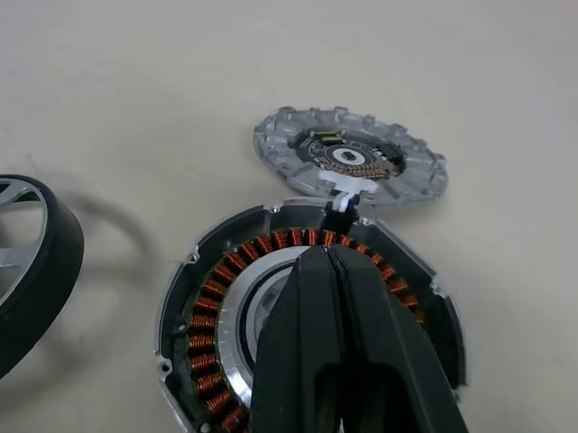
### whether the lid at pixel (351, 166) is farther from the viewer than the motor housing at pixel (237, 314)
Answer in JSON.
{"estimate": true}

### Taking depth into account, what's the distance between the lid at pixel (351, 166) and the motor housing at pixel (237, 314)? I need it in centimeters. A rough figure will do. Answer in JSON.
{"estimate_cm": 9}

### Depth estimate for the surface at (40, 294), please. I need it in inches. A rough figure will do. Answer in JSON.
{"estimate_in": 4}

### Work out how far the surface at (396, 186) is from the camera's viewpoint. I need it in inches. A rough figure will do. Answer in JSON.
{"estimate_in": 6}

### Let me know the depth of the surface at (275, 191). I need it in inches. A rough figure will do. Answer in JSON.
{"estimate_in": 6}

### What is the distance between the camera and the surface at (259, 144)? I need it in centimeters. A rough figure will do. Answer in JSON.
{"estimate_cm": 15}

